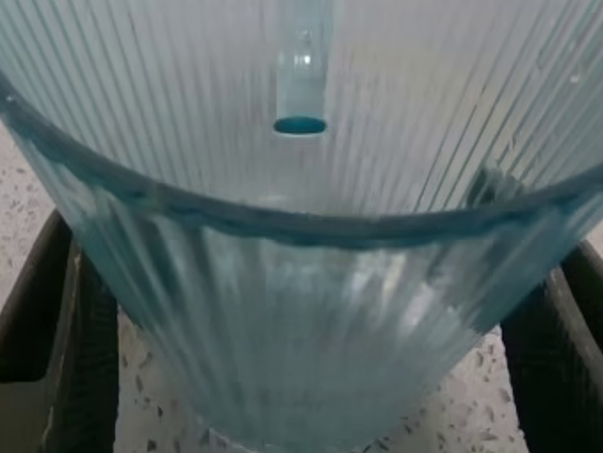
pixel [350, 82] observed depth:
13.5 centimetres
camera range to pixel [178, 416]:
14.8 centimetres
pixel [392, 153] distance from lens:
13.9 centimetres
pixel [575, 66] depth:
9.3 centimetres
